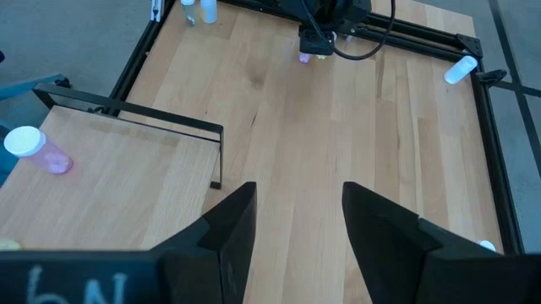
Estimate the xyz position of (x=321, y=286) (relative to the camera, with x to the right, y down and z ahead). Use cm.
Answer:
(7.9, 20.9, 40.7)

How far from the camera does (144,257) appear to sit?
0.035 metres

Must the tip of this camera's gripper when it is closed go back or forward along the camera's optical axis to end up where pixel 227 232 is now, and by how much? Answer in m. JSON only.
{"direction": "back", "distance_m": 0.041}

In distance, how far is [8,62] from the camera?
1377mm

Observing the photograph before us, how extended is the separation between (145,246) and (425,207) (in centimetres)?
46.4

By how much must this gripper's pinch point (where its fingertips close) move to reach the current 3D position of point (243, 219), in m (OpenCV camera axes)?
(-0.018, 0.003, -0.028)

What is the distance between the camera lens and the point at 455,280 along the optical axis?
0.160 ft

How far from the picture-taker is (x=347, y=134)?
530 mm

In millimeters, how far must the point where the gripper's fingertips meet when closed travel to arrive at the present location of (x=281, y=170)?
370

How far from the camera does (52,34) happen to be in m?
1.488

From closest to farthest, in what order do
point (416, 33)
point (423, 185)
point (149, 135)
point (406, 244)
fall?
point (406, 244), point (149, 135), point (423, 185), point (416, 33)

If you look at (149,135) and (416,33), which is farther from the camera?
(416,33)

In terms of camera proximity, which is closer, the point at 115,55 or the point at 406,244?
the point at 406,244

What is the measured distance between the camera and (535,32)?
227.7cm

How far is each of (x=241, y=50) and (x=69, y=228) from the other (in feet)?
1.479

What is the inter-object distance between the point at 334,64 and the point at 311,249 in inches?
15.61

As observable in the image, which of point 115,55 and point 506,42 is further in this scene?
point 506,42

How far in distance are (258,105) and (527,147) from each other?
2.058m

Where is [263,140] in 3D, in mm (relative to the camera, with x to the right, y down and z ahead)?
(-11, -15, 497)

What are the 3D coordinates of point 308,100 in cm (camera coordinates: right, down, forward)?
(8.0, -9.9, 55.1)

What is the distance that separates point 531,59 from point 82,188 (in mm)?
3005

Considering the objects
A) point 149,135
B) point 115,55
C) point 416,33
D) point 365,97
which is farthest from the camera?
point 115,55

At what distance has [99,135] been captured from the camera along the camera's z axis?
0.304 metres

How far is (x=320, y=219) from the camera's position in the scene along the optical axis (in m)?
0.452

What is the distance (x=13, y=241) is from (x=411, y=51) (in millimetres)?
784

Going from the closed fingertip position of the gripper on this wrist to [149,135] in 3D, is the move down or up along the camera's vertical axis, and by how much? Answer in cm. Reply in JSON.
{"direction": "up", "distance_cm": 3.4}

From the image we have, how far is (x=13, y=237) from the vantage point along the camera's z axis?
0.820 ft
